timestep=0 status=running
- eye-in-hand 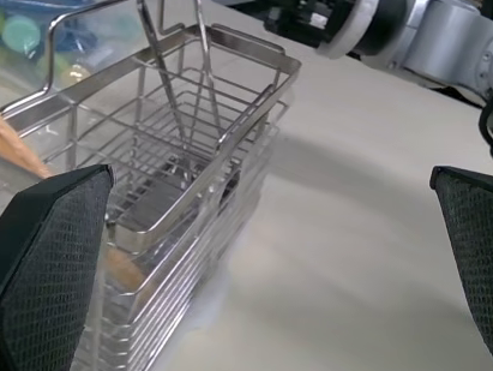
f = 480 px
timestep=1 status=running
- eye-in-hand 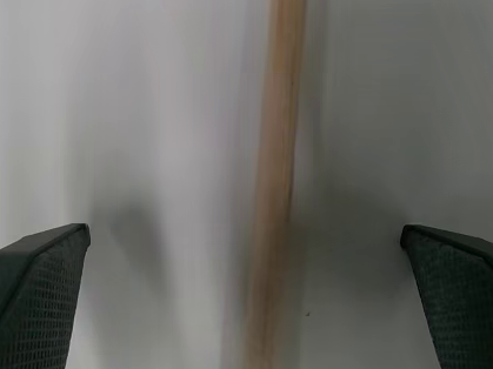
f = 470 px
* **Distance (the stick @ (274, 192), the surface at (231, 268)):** 20 millimetres
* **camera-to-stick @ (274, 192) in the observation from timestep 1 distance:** 106 millimetres
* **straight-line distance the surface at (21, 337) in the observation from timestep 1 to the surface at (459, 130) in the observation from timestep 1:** 98 millimetres
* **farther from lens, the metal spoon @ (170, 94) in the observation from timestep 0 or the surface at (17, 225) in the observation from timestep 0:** The metal spoon @ (170, 94) in the observation from timestep 0
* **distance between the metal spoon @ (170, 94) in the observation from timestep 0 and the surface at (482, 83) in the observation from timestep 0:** 191 millimetres
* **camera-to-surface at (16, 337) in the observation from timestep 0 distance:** 61 millimetres
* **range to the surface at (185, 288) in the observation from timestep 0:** 264 millimetres
